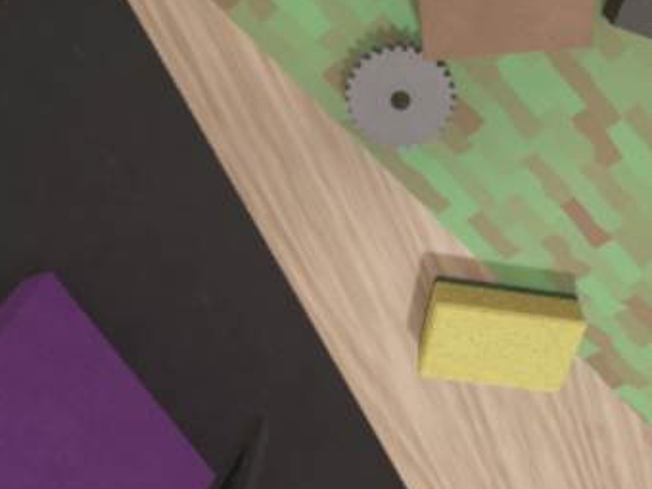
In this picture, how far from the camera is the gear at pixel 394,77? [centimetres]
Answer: Estimated at 32.9 centimetres.
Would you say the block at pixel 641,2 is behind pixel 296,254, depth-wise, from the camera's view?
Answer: No.
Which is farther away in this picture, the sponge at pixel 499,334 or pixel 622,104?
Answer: Probably the sponge at pixel 499,334.
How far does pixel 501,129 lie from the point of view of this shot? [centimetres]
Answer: The camera is 34.7 centimetres from pixel 501,129.
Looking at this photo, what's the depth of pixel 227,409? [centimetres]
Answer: Roughly 177.5 centimetres from the viewpoint.
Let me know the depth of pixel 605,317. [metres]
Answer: Around 0.412 metres.
